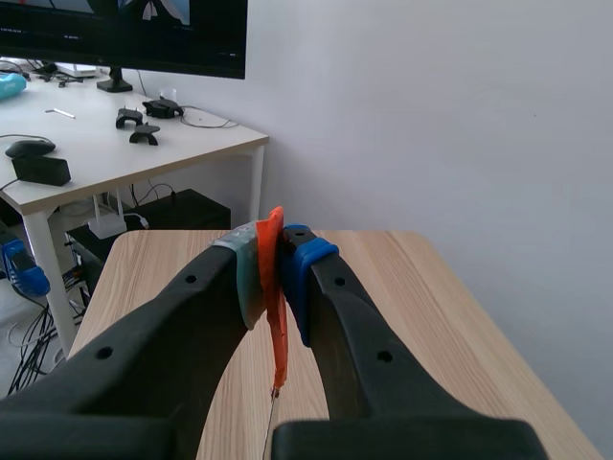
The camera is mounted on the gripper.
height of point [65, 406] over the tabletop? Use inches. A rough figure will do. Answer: Relative to the tabletop, the height of point [65, 406] is 14 inches.
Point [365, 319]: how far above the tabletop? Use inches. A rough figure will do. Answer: Point [365, 319] is 14 inches above the tabletop.
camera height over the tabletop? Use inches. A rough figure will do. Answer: The lens's height over the tabletop is 16 inches.
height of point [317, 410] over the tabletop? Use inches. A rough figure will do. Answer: Measured up from the tabletop, point [317, 410] is at 0 inches.
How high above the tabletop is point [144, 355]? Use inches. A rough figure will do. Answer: Point [144, 355] is 14 inches above the tabletop.
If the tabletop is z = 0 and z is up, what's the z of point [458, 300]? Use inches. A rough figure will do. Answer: Measured up from the tabletop, point [458, 300] is at 0 inches.
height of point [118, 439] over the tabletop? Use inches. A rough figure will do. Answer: Relative to the tabletop, the height of point [118, 439] is 14 inches.
